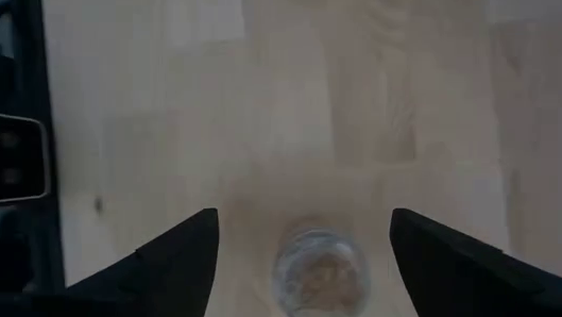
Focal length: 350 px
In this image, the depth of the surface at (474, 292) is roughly 2.7 inches.
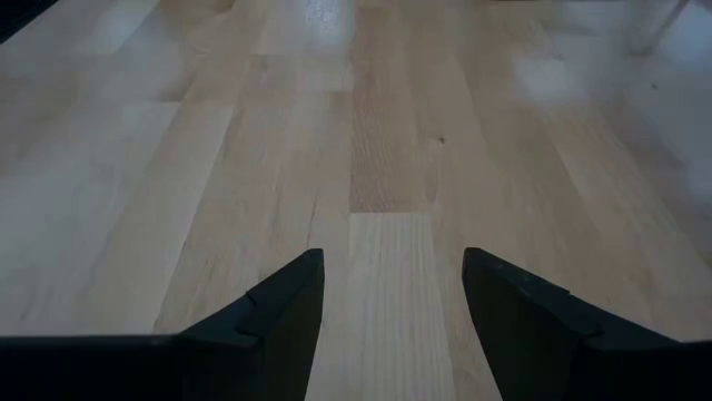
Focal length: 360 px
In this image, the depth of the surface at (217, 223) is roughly 7.9 inches.
